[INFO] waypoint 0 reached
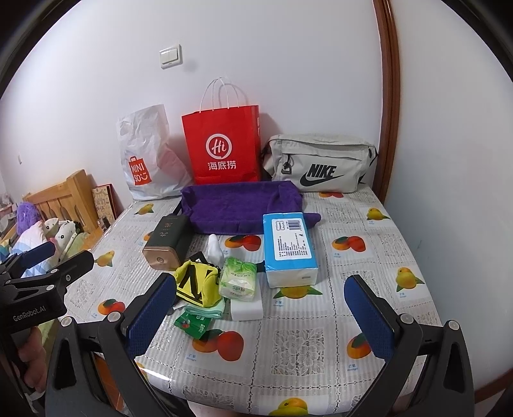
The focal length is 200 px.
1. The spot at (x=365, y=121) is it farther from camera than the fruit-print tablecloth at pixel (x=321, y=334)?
yes
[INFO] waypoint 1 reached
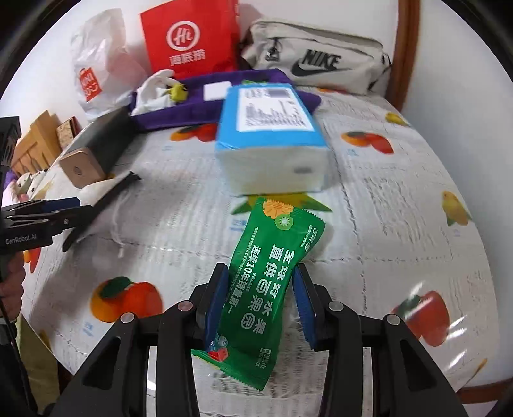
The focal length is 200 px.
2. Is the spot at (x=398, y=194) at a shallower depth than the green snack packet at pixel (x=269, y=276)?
no
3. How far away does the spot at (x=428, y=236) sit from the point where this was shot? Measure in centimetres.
14.8 cm
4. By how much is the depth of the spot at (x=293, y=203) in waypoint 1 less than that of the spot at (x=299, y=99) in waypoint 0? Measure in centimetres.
41.7 cm
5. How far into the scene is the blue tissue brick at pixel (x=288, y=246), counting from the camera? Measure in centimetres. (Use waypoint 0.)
35.3 cm
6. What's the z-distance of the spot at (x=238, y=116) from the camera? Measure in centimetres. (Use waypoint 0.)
53.0 cm
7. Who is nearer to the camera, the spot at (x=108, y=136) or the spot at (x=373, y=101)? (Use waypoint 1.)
the spot at (x=108, y=136)
